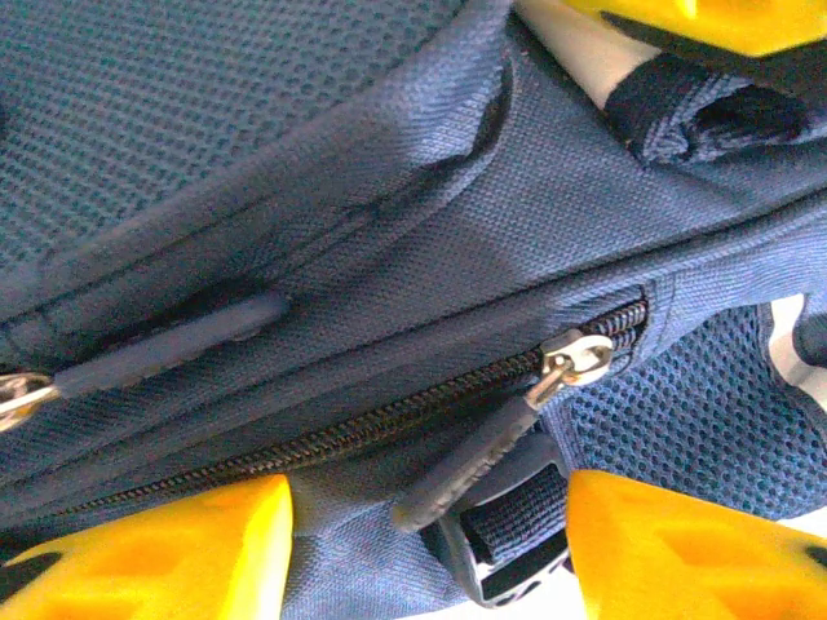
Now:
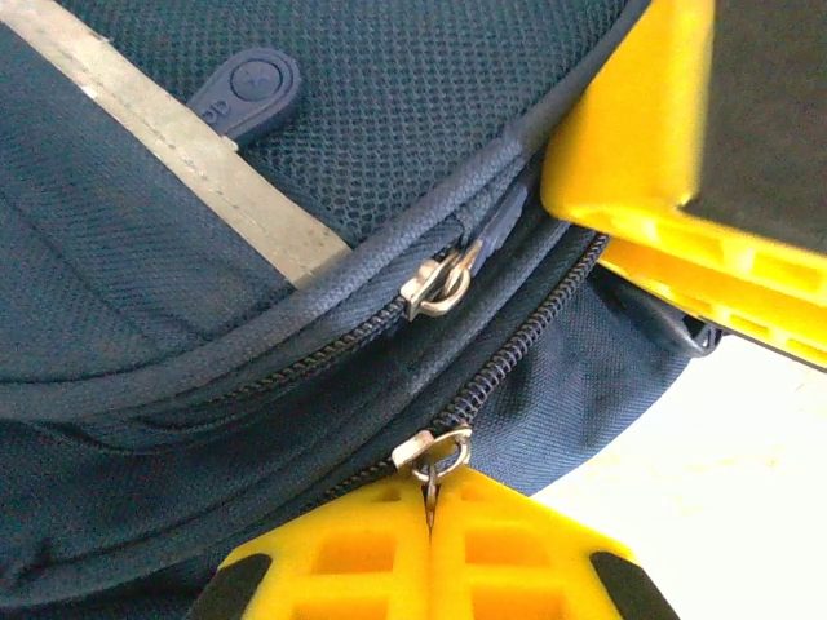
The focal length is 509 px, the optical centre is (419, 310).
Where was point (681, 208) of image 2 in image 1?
moved
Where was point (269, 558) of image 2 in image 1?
on the gripper
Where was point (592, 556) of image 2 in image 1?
on the gripper
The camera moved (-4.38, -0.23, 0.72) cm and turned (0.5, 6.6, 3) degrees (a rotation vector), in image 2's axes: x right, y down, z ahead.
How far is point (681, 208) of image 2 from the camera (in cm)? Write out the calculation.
Match in image 1: it moved, so can't triangulate
Estimated depth ≈ 5.8 cm
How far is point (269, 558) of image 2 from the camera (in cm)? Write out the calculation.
Match in image 1: it moves with the camera, so can't triangulate
Estimated depth ≈ 6.3 cm
